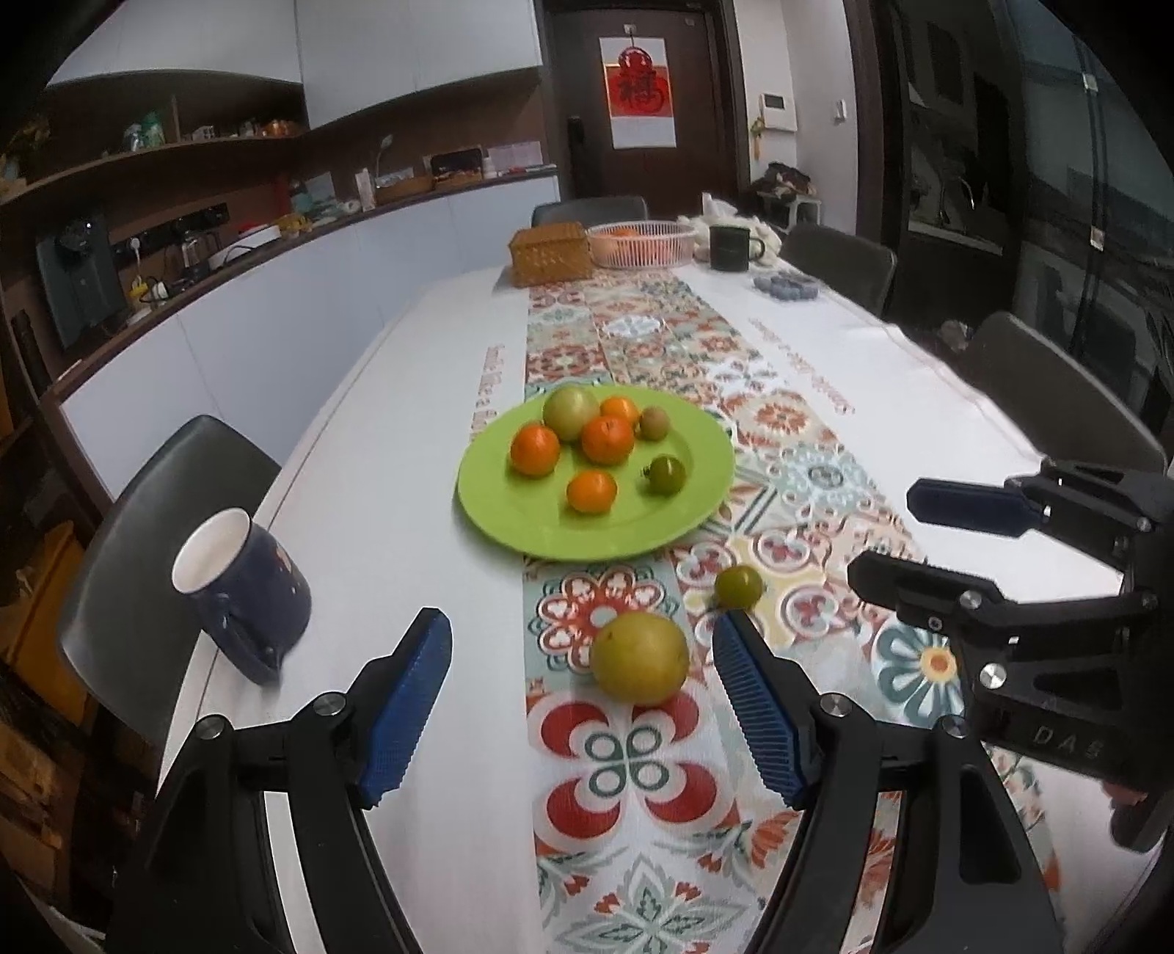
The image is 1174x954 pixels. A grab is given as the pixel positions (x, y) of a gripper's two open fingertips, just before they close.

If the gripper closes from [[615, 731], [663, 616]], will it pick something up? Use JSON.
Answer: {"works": true}

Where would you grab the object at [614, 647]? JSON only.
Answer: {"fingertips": [[566, 671], [712, 666]]}

